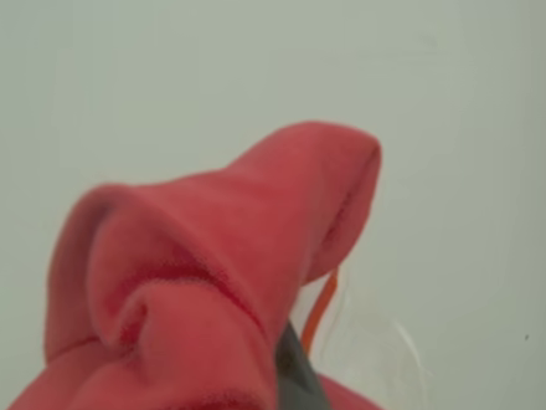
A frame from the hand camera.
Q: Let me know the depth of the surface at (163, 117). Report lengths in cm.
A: 43.7 cm
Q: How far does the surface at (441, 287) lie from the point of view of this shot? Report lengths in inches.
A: 24.7 in
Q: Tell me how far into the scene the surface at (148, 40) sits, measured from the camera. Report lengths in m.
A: 0.433 m
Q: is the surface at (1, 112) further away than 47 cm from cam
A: No
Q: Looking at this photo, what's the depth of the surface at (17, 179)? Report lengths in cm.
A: 38.1 cm
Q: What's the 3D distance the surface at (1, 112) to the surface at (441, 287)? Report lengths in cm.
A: 44.9 cm
